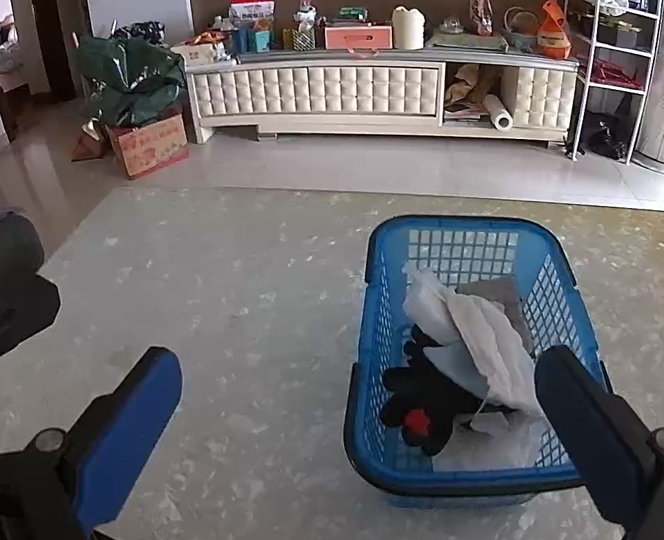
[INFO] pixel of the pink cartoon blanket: not in the image
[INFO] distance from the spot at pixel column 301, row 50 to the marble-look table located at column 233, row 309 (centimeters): 132.4
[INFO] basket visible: true
